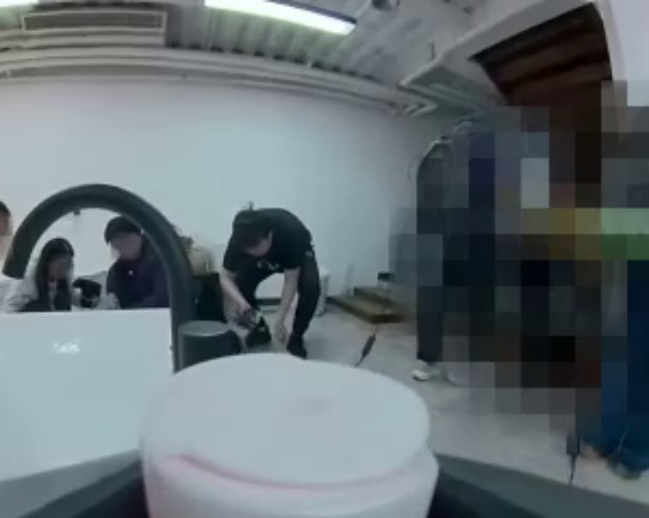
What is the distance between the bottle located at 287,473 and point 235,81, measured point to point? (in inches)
roughly 153.3 in
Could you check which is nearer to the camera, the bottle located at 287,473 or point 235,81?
The bottle located at 287,473 is closest.
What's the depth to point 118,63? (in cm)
254.7 cm, roughly.
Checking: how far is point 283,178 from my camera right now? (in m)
Point 283,178 sits about 3.687 m away.
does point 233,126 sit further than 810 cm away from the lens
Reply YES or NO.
NO.
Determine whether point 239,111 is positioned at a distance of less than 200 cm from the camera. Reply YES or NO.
NO.
